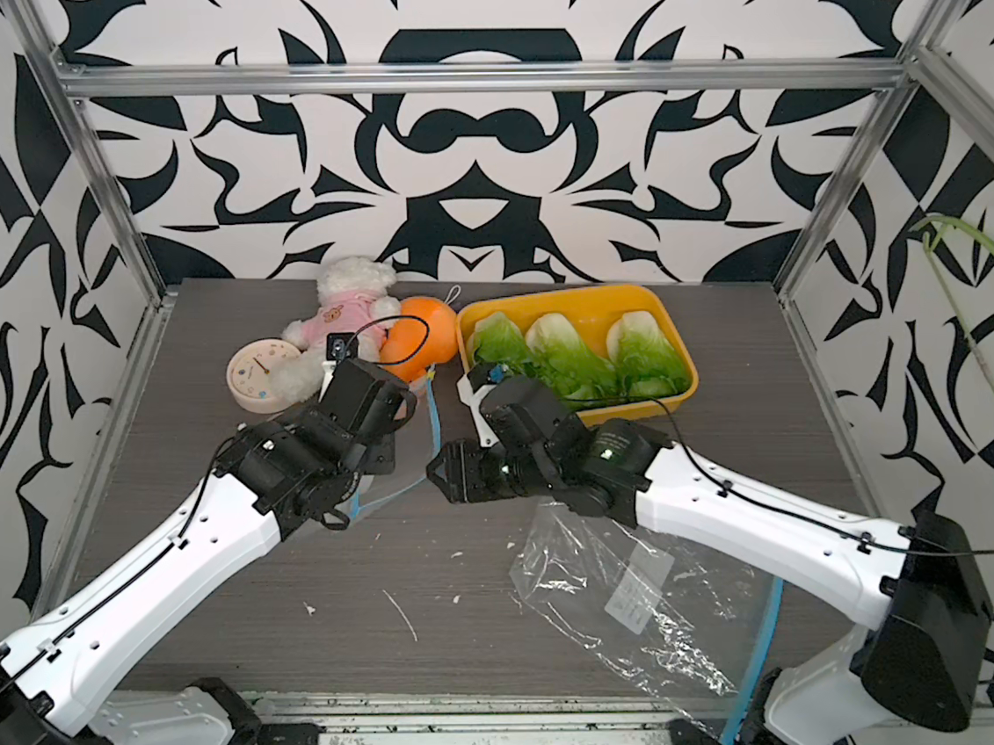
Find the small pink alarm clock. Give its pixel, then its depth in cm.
(250, 385), 105.1 cm
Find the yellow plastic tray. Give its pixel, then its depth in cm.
(610, 346), 108.2 cm
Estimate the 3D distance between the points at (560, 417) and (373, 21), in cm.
62.7
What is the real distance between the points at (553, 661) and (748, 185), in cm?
82.6
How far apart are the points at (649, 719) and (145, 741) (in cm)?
56.2
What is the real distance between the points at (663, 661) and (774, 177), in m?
0.792
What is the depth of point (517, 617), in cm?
86.0
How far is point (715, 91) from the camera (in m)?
0.997
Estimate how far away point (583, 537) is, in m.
0.907
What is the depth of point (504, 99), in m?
0.994
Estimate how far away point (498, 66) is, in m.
0.953
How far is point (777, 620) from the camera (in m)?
0.830
